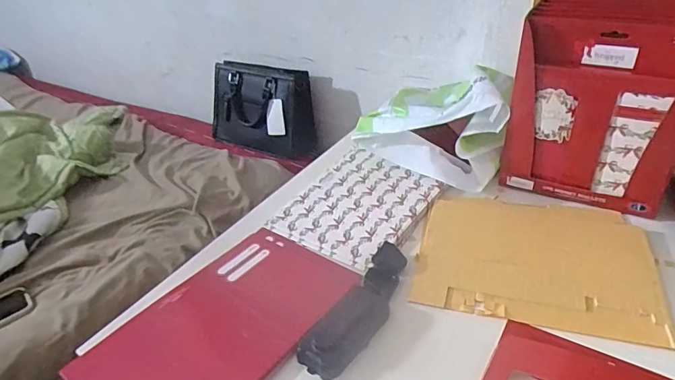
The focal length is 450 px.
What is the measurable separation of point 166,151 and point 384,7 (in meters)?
0.599

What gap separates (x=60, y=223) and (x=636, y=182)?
37.82 inches

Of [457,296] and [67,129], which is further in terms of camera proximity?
[67,129]

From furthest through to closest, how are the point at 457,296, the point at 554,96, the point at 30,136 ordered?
the point at 30,136
the point at 554,96
the point at 457,296

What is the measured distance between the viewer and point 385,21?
93.7 centimetres

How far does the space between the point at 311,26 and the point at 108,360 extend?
81.5cm

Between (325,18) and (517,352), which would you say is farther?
(325,18)

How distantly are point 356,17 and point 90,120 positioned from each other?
2.432 ft

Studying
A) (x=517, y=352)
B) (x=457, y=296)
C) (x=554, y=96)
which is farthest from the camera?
(x=554, y=96)

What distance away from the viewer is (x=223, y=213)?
857 millimetres

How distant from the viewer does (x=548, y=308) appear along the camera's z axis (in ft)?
1.592

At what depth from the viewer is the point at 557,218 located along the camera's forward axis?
0.611 m

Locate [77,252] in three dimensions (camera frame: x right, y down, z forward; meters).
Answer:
(-0.459, 0.111, 0.799)

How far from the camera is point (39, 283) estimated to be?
75.3 centimetres

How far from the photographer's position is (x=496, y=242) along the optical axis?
57.6 cm

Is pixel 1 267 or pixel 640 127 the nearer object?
pixel 640 127

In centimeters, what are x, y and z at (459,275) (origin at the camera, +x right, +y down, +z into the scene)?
(14.4, 10.0, 53.5)

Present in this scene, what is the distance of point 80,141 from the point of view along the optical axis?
1.039 metres

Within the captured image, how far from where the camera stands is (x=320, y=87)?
3.557ft

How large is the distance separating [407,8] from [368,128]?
328 millimetres

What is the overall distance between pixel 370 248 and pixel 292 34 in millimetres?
689

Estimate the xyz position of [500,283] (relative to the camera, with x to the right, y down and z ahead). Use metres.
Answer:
(0.187, 0.108, 0.519)

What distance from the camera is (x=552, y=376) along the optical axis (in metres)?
0.410
